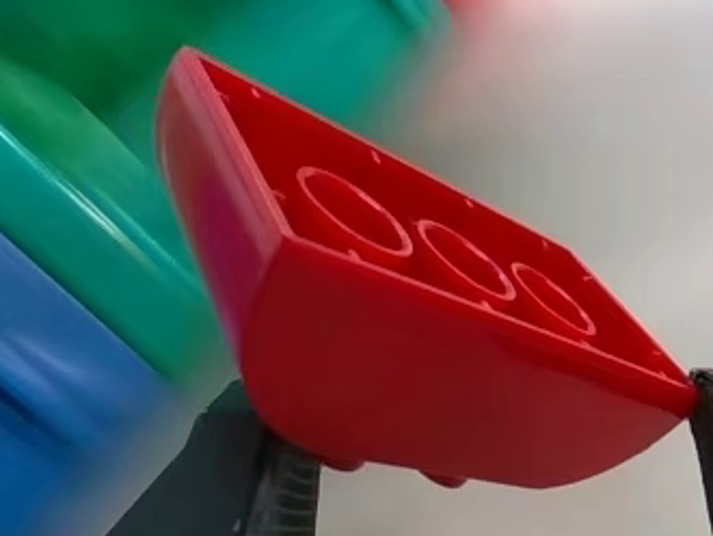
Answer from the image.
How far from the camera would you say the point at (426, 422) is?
77 millimetres
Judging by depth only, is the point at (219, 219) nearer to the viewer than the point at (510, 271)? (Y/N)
Y
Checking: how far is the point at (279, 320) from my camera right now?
66 millimetres
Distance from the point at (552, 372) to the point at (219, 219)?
33 millimetres
